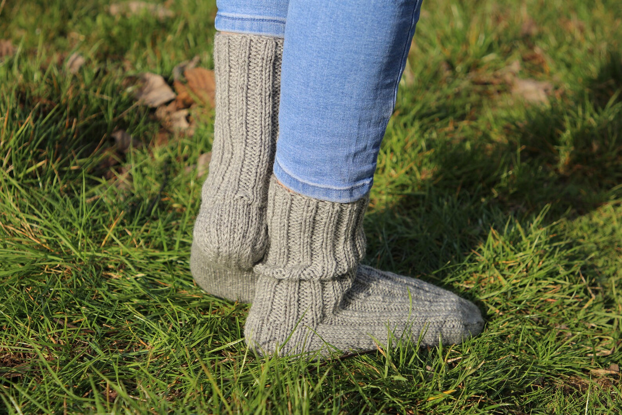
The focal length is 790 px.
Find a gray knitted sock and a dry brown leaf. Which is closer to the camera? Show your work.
Gray knitted sock: at (239, 165), depth ≈ 75.7 cm
Dry brown leaf: at (532, 90), depth ≈ 127.9 cm
Comparison: 75.7 < 127.9
Closer to the camera: gray knitted sock
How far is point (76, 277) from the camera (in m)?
0.827
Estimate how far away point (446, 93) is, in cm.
123.1
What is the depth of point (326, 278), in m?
0.747
